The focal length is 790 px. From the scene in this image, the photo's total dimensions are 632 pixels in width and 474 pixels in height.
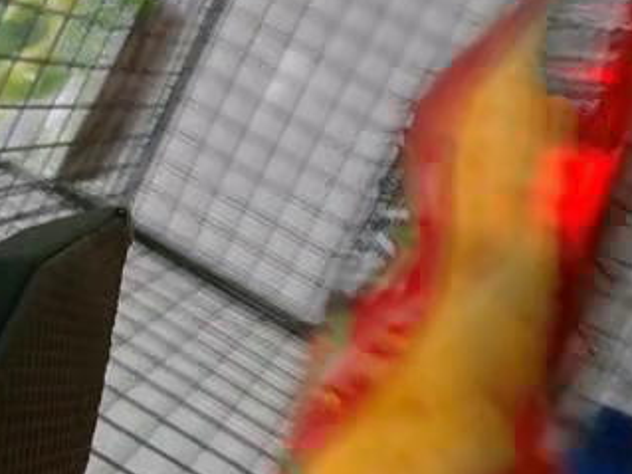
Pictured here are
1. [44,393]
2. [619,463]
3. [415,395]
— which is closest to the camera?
[44,393]

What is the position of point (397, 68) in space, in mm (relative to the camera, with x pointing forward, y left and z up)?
(294, -31, 64)

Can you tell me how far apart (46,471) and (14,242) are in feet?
0.078

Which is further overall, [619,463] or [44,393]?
[619,463]

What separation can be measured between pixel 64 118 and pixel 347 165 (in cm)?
10.8

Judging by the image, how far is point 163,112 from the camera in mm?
309

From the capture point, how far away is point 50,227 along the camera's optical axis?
0.093 metres

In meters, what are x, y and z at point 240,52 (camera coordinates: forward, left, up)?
(0.303, 0.029, 0.072)

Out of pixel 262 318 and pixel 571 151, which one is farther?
pixel 262 318

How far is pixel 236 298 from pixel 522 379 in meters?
0.239

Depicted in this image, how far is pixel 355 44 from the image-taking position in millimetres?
295

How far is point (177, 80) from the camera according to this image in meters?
0.307

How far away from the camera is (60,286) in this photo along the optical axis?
8.1 cm

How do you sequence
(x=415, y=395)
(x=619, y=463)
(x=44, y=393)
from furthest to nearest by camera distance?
(x=619, y=463), (x=415, y=395), (x=44, y=393)

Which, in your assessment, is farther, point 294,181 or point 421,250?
point 294,181

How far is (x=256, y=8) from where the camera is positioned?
298 mm

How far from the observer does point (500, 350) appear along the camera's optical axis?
0.317 feet

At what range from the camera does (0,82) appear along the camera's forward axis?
0.255 m

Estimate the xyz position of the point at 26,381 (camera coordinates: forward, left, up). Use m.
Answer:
(0.073, 0.026, -0.013)

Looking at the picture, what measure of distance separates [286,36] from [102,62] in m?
0.078

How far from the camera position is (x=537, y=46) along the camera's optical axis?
0.326ft

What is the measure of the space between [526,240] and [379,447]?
0.108 feet

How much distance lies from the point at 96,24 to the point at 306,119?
3.58 inches
